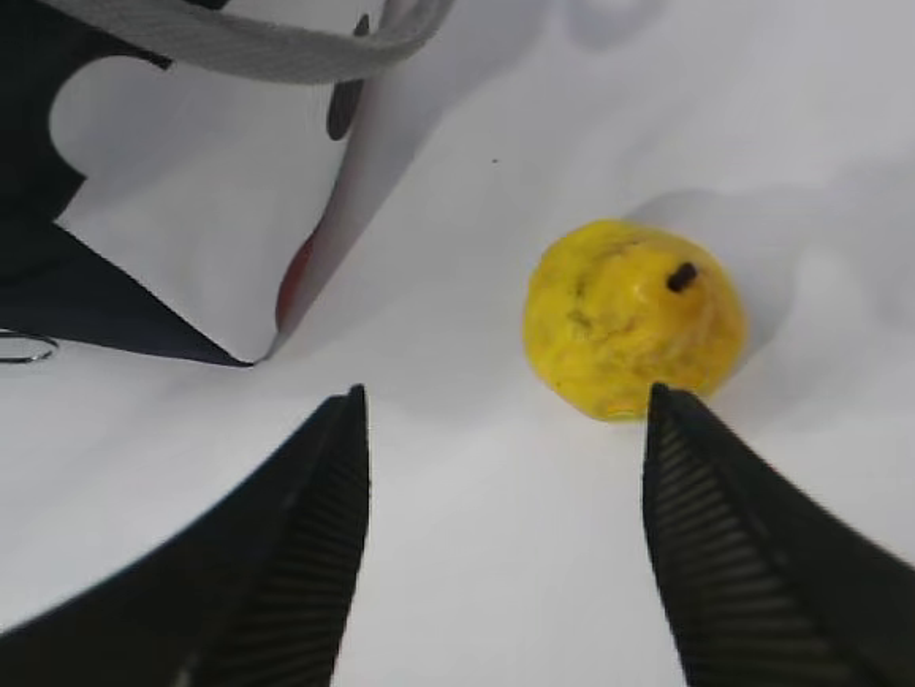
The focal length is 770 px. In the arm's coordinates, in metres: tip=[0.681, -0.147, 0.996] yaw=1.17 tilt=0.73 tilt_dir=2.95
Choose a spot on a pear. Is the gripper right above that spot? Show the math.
Pear: at (630, 320)
Spot straight below the gripper: (582, 478)
Offset right in the picture ≈ 0.021 m
Offset up in the picture ≈ 0.042 m
Picture right, in the arm's axes = (cos(yaw), sin(yaw)) = (cos(1.17), sin(1.17)) = (0.390, 0.921)
Picture up, in the arm's axes = (-sin(yaw), cos(yaw)) = (-0.921, 0.390)
Move = offset right × picture right + offset up × picture up = 0.021 × (0.390, 0.921) + 0.042 × (-0.921, 0.390) = (-0.030, 0.036) m
Goal = tip + move = (0.681, -0.147) + (-0.030, 0.036) = (0.651, -0.111) m
Distance to move = √((-0.030)² + 0.036²) = 0.047 m
Lined up (within 0.02 m)? 0.047 ≥ 0.02, so no
